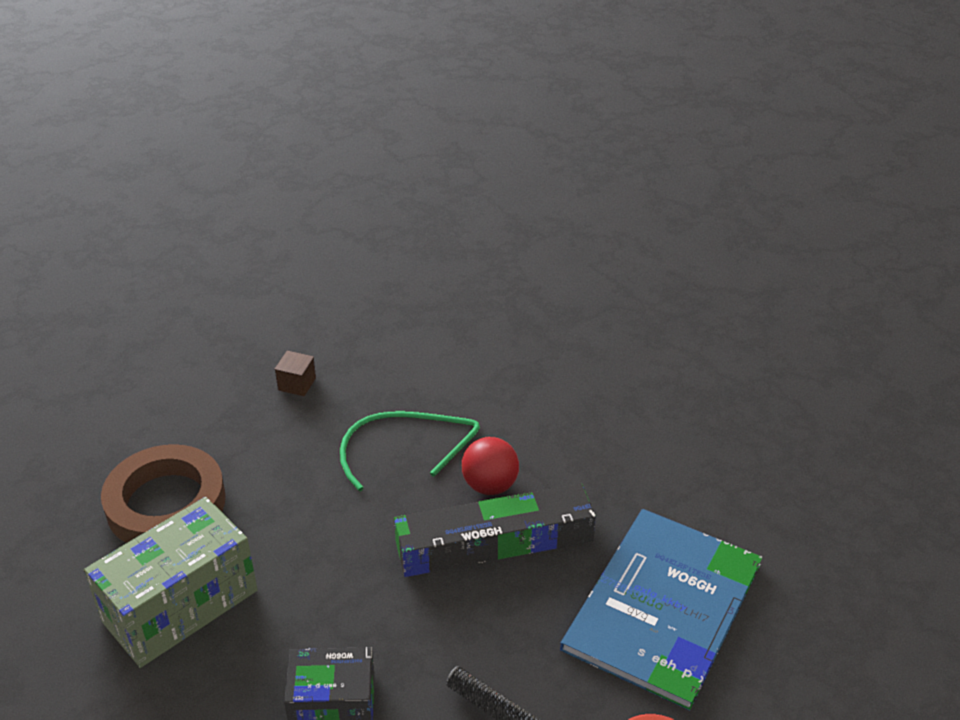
Q1. Okay, the box seen at (330, 684) versus the ball seen at (490, 466): which one's closer to the camera?
A1. The box.

Q2. What depth does the camera see point (226, 335) at?
A2. Roughly 1348 millimetres.

Q3. Of point (211, 512) and point (386, 395), which lies nearer to the camera?
A3. Point (211, 512).

Q4. Tell me which of point (302, 409) and point (155, 614) sits nearer to the lens.
A4. Point (155, 614).

Q5. the depth at point (411, 246)?
A5. Roughly 1481 millimetres.

Q6. How far from the box seen at (330, 684) is the ball seen at (490, 466)?
A6. Roughly 270 millimetres.

